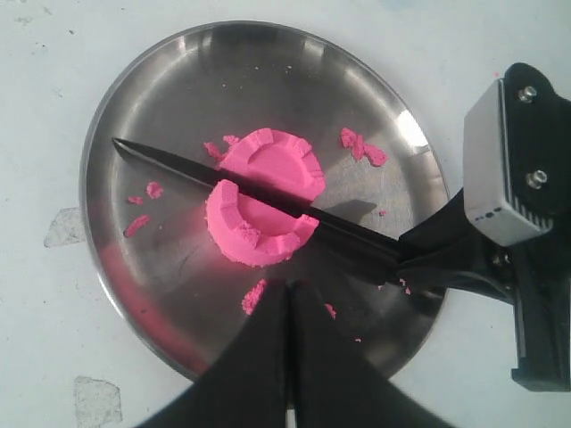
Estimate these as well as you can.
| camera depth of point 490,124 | 17.0 centimeters |
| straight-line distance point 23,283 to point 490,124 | 23.3 centimeters |
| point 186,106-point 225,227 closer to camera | point 225,227 |
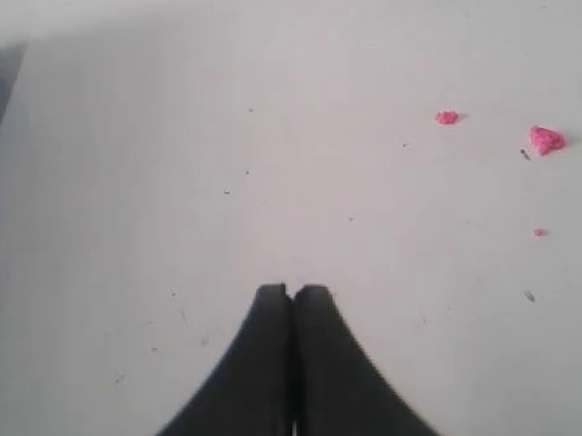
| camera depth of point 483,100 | 32.9 centimeters |
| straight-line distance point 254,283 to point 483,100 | 14.9 centimeters |
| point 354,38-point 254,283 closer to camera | point 254,283 |
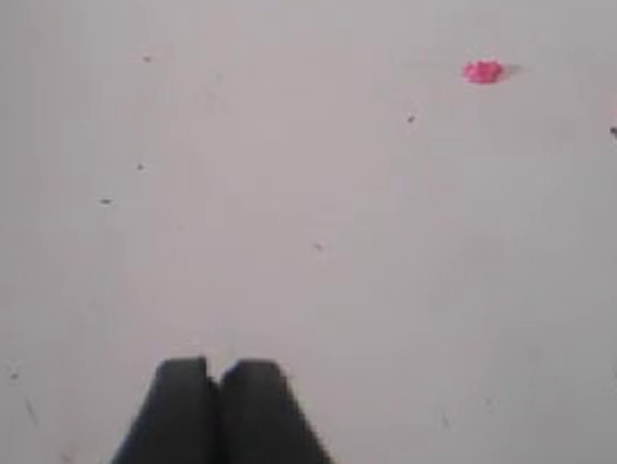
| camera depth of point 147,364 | 28.6 centimeters |
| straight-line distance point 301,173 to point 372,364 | 6.6 centimeters |
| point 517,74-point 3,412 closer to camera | point 3,412 |
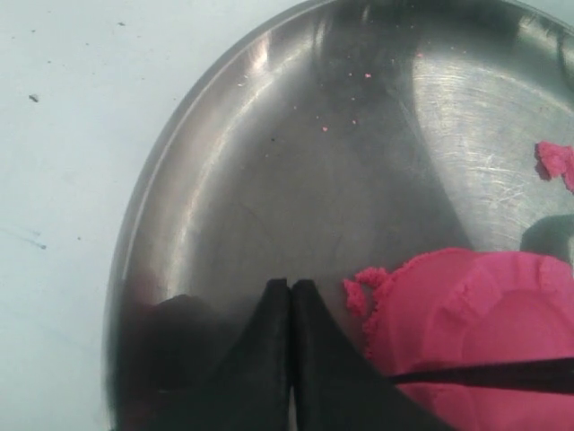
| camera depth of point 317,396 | 6.7 centimeters |
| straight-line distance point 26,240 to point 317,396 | 10.0 centimeters |
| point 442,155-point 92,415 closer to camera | point 92,415 |
